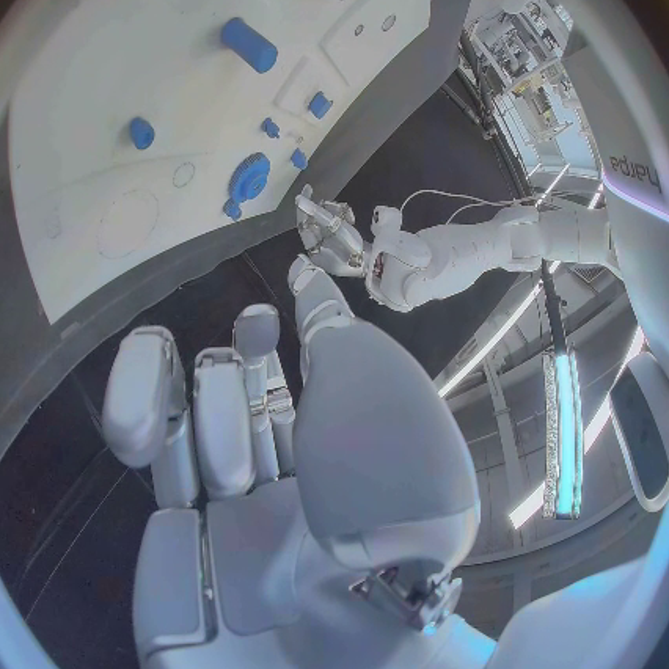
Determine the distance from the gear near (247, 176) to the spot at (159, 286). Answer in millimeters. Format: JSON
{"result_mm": 177}

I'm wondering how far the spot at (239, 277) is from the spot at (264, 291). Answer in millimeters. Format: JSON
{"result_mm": 105}

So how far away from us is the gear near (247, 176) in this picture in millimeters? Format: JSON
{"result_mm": 214}

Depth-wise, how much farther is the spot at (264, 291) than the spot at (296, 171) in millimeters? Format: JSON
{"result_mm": 431}

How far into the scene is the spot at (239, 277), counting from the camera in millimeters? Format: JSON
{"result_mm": 724}

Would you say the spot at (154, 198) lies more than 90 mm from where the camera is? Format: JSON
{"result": true}

